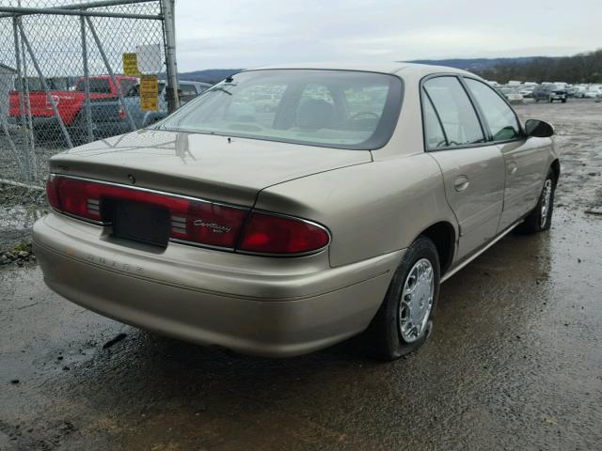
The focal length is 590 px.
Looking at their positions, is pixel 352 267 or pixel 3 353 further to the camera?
pixel 3 353

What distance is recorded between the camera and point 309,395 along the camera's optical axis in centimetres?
278

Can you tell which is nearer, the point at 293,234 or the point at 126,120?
the point at 293,234

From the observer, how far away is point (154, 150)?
2.75 metres

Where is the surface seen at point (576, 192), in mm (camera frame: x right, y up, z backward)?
(3670, 445, -7844)

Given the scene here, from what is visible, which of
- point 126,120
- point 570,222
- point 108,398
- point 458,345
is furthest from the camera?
point 126,120

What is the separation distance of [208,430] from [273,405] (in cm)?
34

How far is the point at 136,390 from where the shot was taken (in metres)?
2.79

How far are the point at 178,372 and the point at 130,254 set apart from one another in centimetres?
78

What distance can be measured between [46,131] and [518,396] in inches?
285

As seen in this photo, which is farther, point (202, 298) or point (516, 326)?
point (516, 326)

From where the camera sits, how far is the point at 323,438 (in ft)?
7.99

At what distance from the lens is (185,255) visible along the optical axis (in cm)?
238

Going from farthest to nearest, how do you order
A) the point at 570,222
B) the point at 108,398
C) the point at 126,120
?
1. the point at 126,120
2. the point at 570,222
3. the point at 108,398

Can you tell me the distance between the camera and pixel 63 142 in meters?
7.93

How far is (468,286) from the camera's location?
4281 mm

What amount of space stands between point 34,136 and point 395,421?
7.13 meters

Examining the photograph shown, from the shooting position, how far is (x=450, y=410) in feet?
8.66

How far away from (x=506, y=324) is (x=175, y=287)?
2.19 meters

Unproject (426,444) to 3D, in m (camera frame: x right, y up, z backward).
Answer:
(0.51, -0.90, -2.40)

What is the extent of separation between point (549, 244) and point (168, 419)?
4027 mm

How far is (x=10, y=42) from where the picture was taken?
6.79m

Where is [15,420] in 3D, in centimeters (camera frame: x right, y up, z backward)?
(-123, -84, -254)
